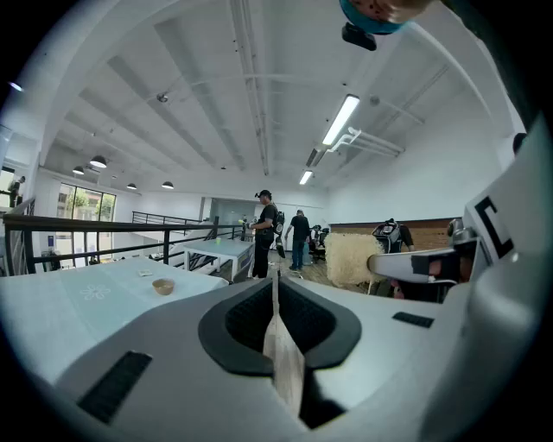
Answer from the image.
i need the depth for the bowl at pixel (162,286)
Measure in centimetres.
About 49.1 cm
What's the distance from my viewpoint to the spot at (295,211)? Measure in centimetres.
About 582.3 cm
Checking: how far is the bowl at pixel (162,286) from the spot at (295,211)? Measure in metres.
About 5.570 m
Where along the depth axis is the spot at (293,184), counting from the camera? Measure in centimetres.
About 583.6 cm
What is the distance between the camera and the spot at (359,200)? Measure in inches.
About 137.9 in
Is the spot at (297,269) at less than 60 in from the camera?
No
